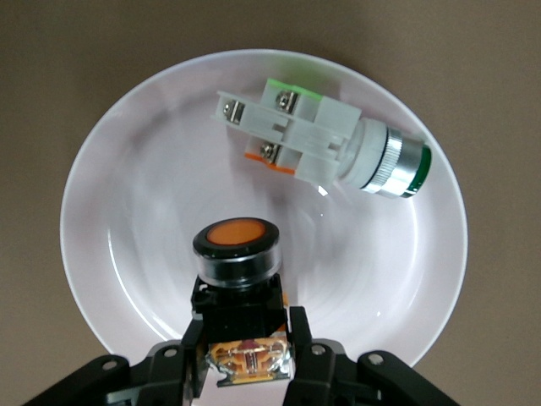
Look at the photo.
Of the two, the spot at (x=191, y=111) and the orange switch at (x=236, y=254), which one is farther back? spot at (x=191, y=111)
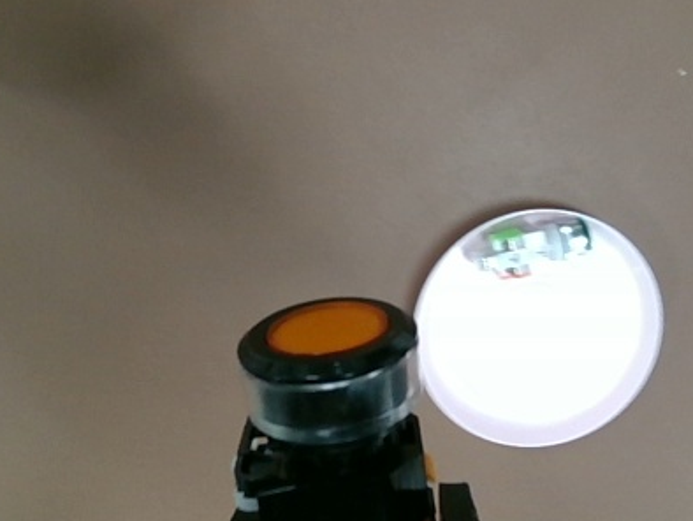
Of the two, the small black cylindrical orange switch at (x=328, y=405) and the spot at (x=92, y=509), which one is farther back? spot at (x=92, y=509)
